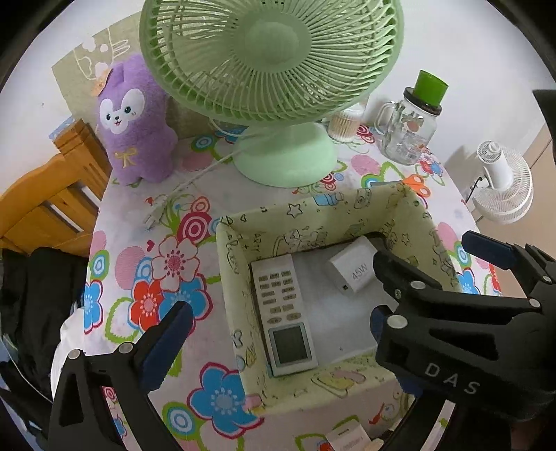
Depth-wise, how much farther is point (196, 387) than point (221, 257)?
3.2 cm.
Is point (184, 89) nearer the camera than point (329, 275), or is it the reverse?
Point (184, 89).
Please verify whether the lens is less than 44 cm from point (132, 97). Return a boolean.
True
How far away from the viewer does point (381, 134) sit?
34.5 cm.
